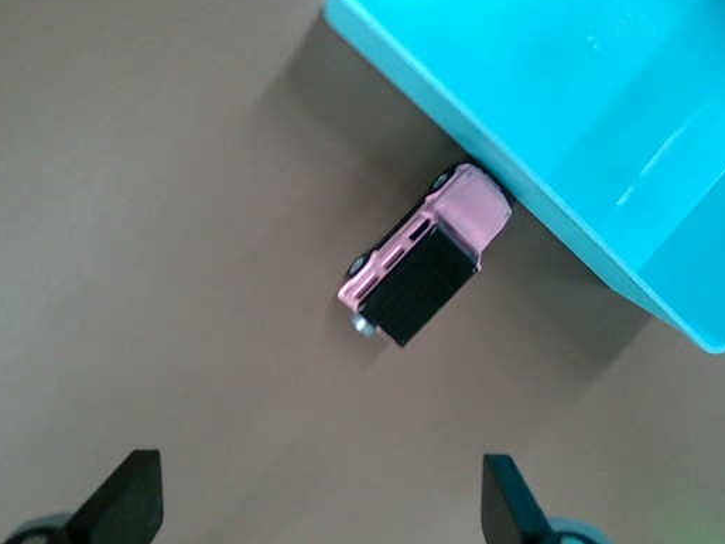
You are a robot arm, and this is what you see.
Input: How far away along the pointing direction is the pink jeep toy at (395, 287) from the gripper fingertips?
Output: 18.1 cm
Input: How much do I need to move up or down, in my own frame, to center the gripper on the pink jeep toy?
Output: 2.5 cm up
Input: If you want to line up with the pink jeep toy, is it a left or a right move?
Output: right
